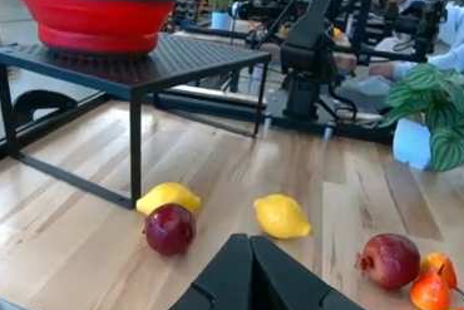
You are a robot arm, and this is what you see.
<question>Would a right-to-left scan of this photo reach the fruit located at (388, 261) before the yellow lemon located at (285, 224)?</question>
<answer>yes</answer>
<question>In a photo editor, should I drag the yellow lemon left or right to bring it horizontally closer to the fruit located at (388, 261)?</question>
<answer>right</answer>
